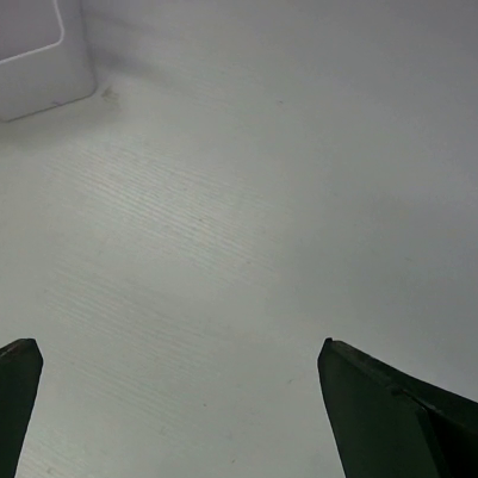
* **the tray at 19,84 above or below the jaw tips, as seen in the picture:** Above.
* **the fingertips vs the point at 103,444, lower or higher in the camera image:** Higher.
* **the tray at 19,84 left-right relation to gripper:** Left.
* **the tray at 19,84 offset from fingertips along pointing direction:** 26.8 centimetres.
